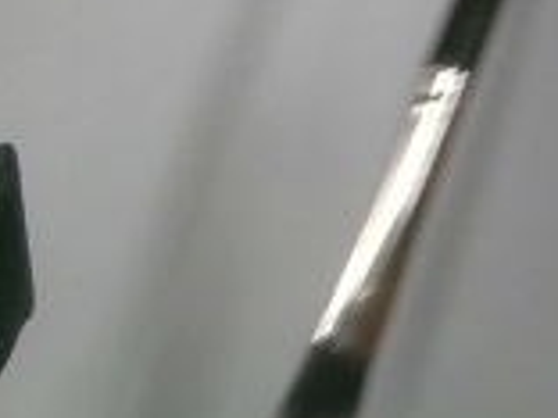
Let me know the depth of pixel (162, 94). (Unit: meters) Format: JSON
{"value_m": 0.172}
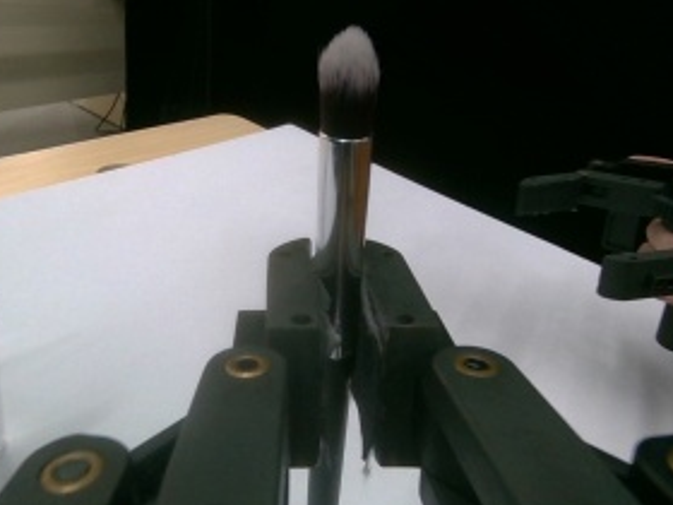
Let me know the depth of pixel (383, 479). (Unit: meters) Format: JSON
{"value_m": 0.270}
